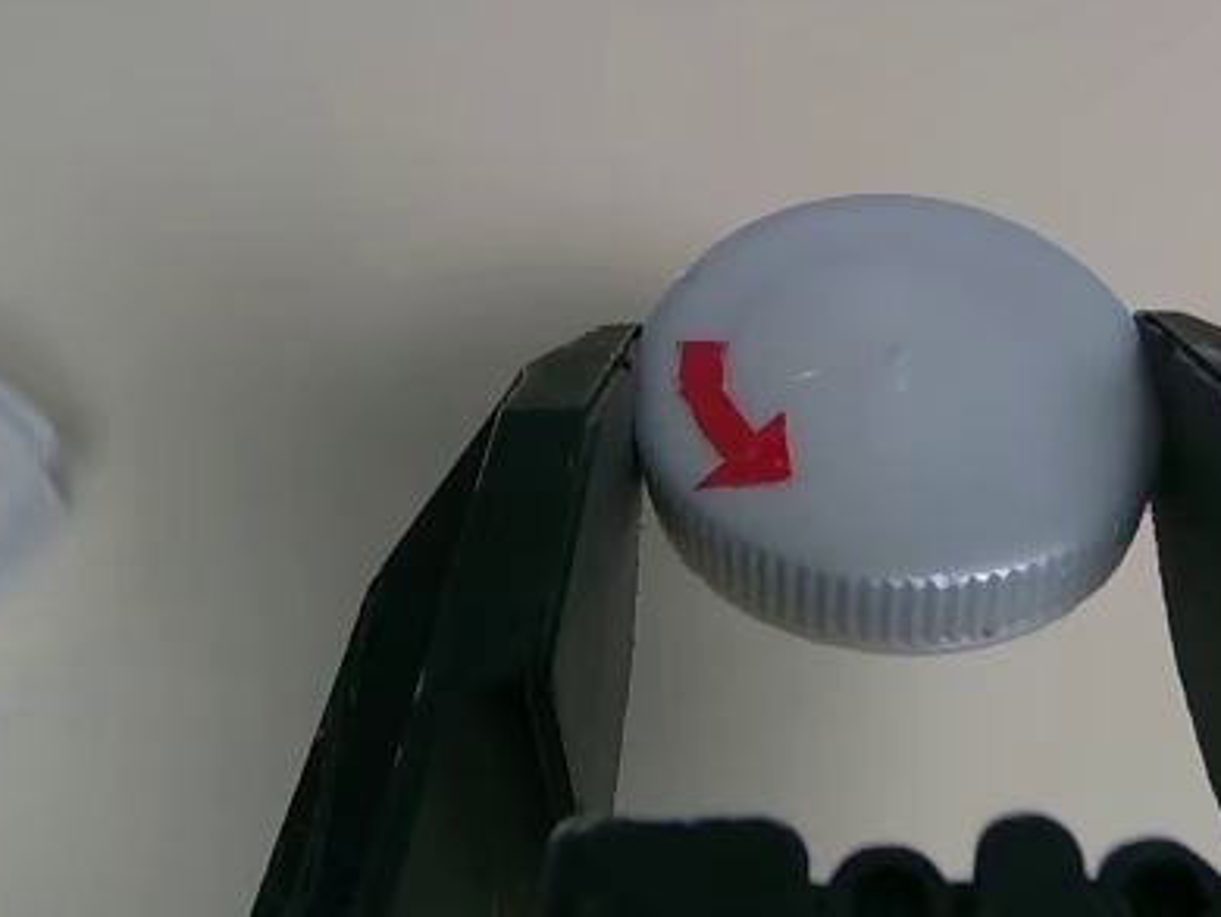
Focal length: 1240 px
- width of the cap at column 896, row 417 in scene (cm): 5
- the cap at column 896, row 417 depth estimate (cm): 11
